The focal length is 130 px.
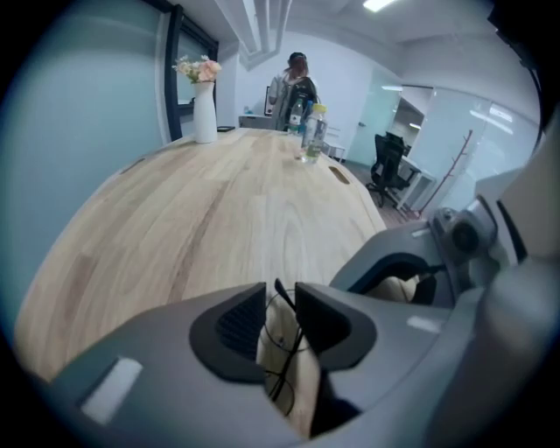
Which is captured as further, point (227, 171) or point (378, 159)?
point (378, 159)

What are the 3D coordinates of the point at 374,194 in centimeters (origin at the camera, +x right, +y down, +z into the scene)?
(177.9, -50.7, 222.4)

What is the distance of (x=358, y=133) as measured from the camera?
2.691 metres

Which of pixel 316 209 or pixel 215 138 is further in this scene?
pixel 215 138

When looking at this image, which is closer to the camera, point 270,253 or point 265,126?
point 270,253

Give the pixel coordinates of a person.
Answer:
[296,79]

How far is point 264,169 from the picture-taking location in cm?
31.7

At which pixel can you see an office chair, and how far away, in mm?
(385,161), 1532 mm

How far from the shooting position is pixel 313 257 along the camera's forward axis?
154 millimetres

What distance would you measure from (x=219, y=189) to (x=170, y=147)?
46.5cm

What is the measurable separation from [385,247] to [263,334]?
0.123 metres

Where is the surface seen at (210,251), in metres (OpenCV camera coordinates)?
(-0.081, 0.035, 0.139)

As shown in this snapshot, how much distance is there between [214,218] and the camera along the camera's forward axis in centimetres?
17.6

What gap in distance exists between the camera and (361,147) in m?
2.941

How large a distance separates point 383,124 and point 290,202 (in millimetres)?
4244

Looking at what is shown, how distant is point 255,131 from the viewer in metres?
0.732

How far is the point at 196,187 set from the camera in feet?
0.730

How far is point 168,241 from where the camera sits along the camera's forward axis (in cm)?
13.6

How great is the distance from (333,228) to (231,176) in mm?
230
